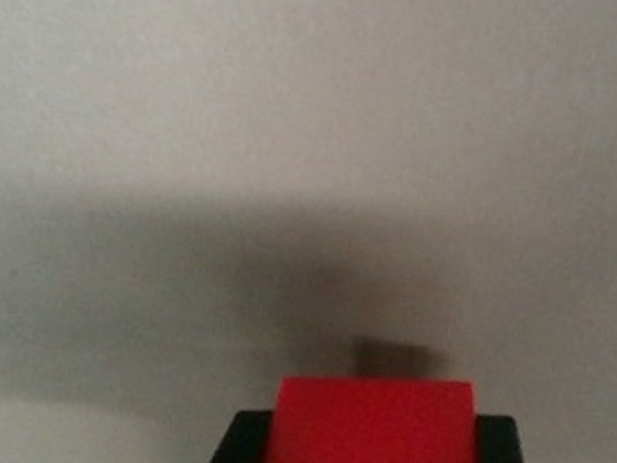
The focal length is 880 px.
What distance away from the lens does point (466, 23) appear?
5.02 inches

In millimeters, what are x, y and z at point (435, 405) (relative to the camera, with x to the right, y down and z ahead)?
(22, 30, 152)

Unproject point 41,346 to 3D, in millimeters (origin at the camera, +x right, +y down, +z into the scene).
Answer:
(-48, 21, 169)

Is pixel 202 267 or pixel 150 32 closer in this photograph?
pixel 150 32

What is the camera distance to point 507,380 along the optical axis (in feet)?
0.545

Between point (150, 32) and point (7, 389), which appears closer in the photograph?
point (150, 32)

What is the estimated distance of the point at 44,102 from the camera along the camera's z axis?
14.1 centimetres

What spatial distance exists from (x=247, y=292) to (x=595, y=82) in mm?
71

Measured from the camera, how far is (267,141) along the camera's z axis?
0.465 ft

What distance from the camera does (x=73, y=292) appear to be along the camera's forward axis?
6.36 inches

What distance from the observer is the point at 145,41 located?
0.134 meters

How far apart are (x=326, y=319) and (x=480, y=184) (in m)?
0.039

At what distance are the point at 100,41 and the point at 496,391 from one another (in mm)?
96

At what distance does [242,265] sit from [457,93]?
1.93 inches

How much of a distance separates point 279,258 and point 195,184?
0.020 metres

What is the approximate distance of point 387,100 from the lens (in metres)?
0.136

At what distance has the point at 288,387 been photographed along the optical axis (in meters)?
0.157

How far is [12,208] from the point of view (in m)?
0.153

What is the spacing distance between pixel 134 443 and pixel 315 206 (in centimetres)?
6.7

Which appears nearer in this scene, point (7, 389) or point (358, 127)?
point (358, 127)

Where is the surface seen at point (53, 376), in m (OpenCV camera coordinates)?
(-0.047, 0.027, 0.173)
